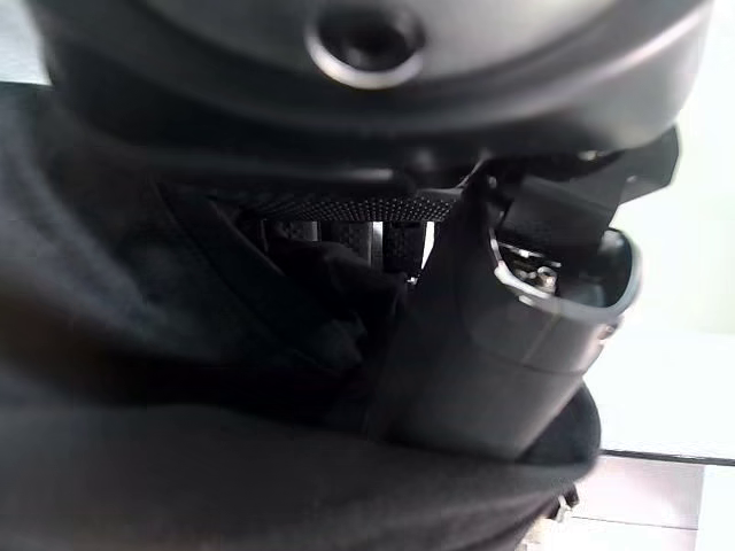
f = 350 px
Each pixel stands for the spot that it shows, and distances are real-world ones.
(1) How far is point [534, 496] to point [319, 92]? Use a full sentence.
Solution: A straight line from point [534, 496] to point [319, 92] would be 3.6in long.
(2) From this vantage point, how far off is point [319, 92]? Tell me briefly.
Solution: By my estimate, point [319, 92] is 1.8in from the camera.
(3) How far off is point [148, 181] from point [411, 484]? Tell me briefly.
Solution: Point [411, 484] and point [148, 181] sit about 3.9in from each other.
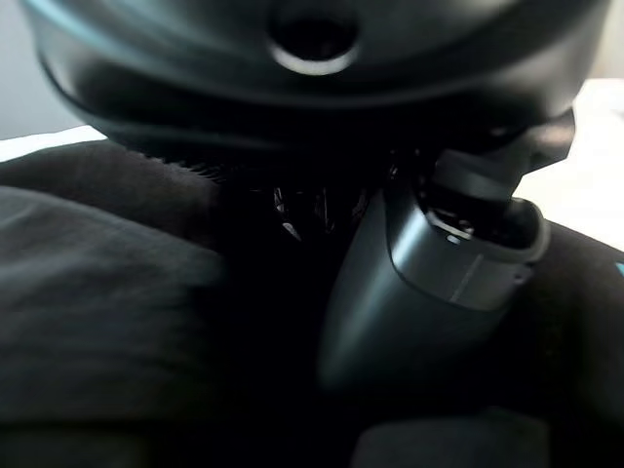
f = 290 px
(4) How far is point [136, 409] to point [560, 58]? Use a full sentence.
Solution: A straight line from point [136, 409] to point [560, 58] would be 4.7in long.
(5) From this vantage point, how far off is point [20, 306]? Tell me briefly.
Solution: By my estimate, point [20, 306] is 4.2in from the camera.
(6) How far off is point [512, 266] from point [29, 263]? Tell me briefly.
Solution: Point [29, 263] and point [512, 266] sit about 6.5in from each other.
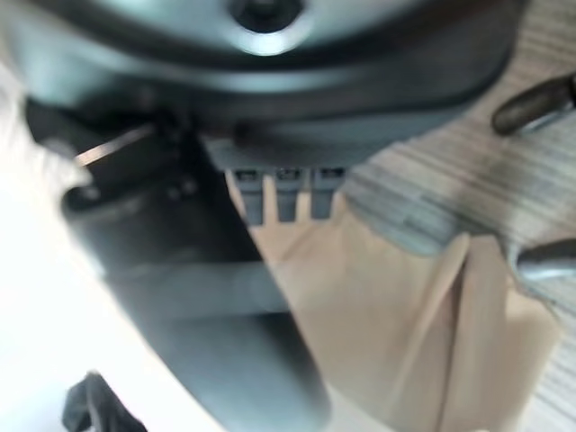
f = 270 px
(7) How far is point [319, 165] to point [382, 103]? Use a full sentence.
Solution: A straight line from point [319, 165] to point [382, 103] would be 1.1in long.
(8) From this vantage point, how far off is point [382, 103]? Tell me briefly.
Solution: By my estimate, point [382, 103] is 2.7in from the camera.
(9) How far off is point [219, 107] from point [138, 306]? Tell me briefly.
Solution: Point [138, 306] and point [219, 107] sit about 2.0in from each other.
